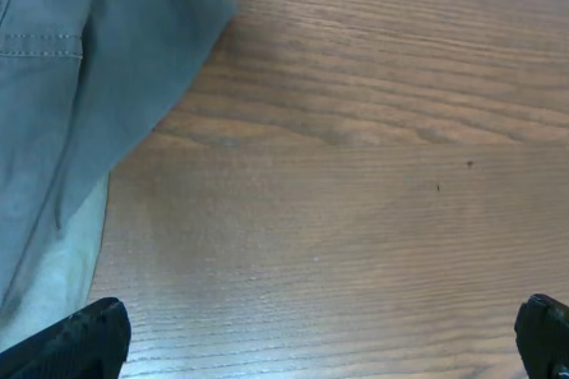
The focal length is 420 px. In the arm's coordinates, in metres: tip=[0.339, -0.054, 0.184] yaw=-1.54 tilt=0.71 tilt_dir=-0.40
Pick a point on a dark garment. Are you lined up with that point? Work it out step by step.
Dark garment: at (68, 28)
Going straight down, the gripper lands at: (224, 269)
Offset right in the picture ≈ -0.087 m
Offset up in the picture ≈ 0.117 m
Picture right, in the arm's axes = (cos(yaw), sin(yaw)) = (cos(-1.54), sin(-1.54)) = (0.031, -1.000)
Picture up, in the arm's axes = (-sin(yaw), cos(yaw)) = (1.000, 0.031)
Move = offset right · picture right + offset up · picture up = -0.087 · (0.031, -1.000) + 0.117 · (1.000, 0.031) = (0.114, 0.091) m
New position = tip + move = (0.339, -0.054) + (0.114, 0.091) = (0.453, 0.037) m
Distance to move = √(0.114² + 0.091²) = 0.146 m
Lined up (within 0.02 m)? 0.146 ≥ 0.02, so no
